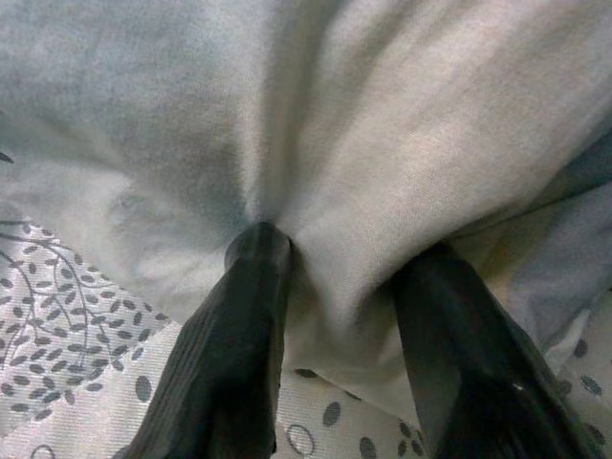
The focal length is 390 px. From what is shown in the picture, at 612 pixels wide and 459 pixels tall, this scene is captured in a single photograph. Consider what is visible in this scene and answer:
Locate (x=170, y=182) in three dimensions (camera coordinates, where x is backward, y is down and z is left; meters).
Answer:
(-0.085, -0.010, 0.029)

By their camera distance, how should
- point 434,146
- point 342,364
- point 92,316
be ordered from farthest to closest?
point 92,316, point 342,364, point 434,146

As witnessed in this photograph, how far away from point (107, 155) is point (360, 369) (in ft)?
0.281

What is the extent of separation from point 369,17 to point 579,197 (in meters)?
0.058

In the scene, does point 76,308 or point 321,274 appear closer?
point 321,274

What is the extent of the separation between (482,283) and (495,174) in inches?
0.71

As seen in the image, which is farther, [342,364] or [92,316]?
[92,316]

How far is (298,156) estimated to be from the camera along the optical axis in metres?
0.084

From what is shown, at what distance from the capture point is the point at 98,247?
4.83 inches

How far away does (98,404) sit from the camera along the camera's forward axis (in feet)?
0.431

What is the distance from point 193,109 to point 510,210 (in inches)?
2.35

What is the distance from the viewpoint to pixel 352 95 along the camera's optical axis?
72mm

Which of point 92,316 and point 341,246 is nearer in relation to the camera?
point 341,246

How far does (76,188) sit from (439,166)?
9.4cm

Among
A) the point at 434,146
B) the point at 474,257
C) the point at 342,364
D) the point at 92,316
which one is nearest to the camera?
the point at 434,146

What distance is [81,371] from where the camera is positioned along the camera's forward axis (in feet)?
0.440

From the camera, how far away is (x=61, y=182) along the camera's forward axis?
0.107 meters

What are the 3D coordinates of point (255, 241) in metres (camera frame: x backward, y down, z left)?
(-0.082, 0.003, 0.011)

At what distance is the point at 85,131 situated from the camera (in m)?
0.076

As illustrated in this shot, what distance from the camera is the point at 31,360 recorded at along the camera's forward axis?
5.27 inches

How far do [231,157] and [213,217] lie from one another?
2.0 cm

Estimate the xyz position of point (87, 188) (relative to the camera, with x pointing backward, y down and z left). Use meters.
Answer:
(-0.102, -0.010, 0.058)

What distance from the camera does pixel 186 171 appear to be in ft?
0.269
